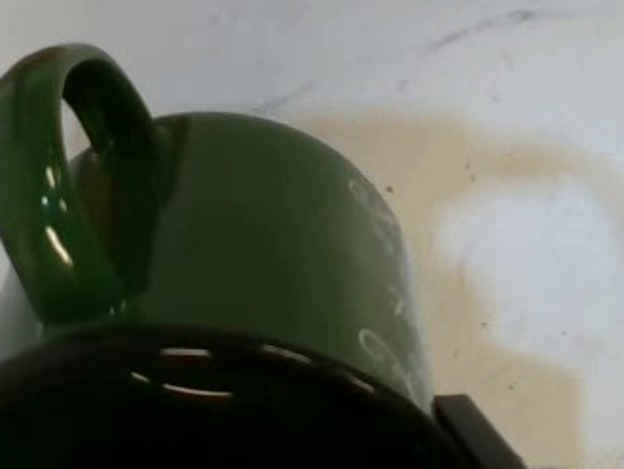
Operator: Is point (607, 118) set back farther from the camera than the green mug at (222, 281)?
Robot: yes
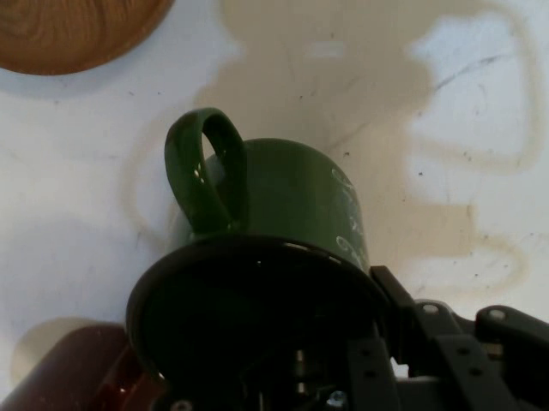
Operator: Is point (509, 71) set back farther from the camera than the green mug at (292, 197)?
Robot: yes
